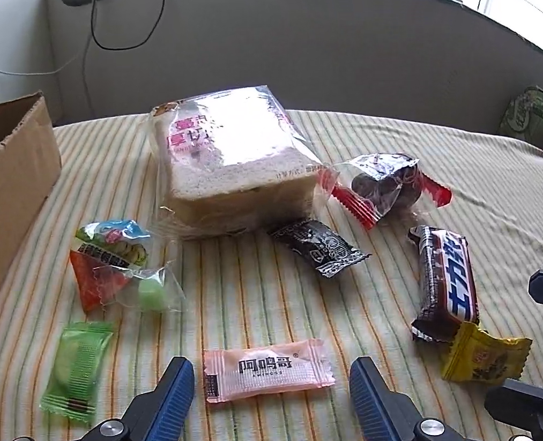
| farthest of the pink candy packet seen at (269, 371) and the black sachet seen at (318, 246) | the black sachet |
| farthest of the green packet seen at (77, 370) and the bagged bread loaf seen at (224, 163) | the bagged bread loaf |
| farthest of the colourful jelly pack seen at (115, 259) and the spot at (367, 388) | the colourful jelly pack seen at (115, 259) |
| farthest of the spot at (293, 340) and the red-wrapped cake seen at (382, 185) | the red-wrapped cake seen at (382, 185) |
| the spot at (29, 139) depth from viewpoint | 16 cm |
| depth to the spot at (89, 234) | 14 cm |
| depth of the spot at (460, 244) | 16 cm |
